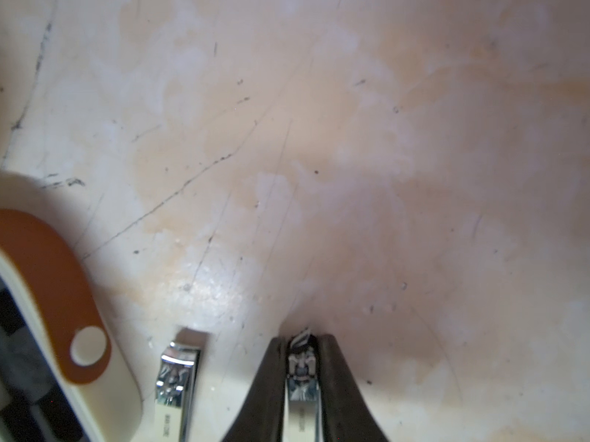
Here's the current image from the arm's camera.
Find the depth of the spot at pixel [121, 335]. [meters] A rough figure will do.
0.10 m.
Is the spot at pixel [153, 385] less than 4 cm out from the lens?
No.
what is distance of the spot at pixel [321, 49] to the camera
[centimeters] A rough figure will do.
8 cm.
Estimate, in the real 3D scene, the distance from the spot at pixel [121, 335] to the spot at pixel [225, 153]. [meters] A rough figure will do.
0.08 m.
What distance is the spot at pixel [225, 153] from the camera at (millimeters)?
88 mm.
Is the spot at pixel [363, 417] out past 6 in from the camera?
No.
